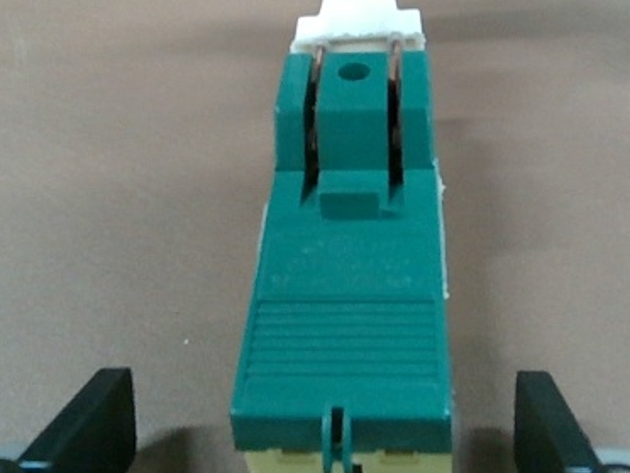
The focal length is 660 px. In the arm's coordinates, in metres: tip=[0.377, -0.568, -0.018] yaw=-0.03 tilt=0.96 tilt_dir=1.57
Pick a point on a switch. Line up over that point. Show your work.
Switch: pixel (351, 275)
Going straight down, the gripper lands at: (323, 410)
Error right in the picture ≈ 0.010 m
Error up in the picture ≈ 0.010 m
Picture right, in the arm's axes = (cos(yaw), sin(yaw)) = (cos(-0.03), sin(-0.03)) = (1.000, -0.030)
Picture up, in the arm's axes = (-sin(yaw), cos(yaw)) = (0.030, 1.000)
Move = error right × picture right + error up × picture up = 0.010 × (1.000, -0.030) + 0.010 × (0.030, 1.000) = (0.010, 0.010) m
New position = tip + move = (0.377, -0.568) + (0.010, 0.010) = (0.387, -0.558) m
Length of the move = √(0.010² + 0.010²) = 0.014 m
Already lined up (within 0.02 m)? 0.014 < 0.02, so yes
